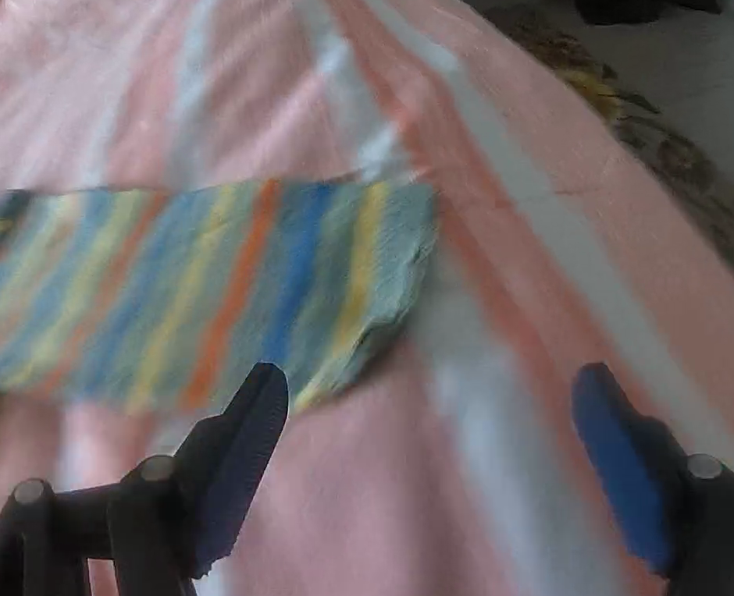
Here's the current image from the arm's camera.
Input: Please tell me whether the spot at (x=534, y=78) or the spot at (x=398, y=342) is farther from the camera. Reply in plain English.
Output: Between the spot at (x=534, y=78) and the spot at (x=398, y=342), the greater distance from the camera belongs to the spot at (x=534, y=78).
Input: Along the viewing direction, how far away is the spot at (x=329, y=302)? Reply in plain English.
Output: The depth of the spot at (x=329, y=302) is 20.3cm.
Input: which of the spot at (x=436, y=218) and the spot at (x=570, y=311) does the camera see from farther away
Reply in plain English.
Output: Looking at the spot at (x=436, y=218) and the spot at (x=570, y=311), the one further back is the spot at (x=436, y=218).
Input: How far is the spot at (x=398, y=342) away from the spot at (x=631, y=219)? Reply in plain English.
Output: Measured in 3D, the distance from the spot at (x=398, y=342) to the spot at (x=631, y=219) is 12.8cm.
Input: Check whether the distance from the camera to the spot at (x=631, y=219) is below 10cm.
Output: No
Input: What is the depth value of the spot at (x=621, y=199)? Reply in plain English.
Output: Seen from the camera, the spot at (x=621, y=199) lies at a depth of 21.3cm.
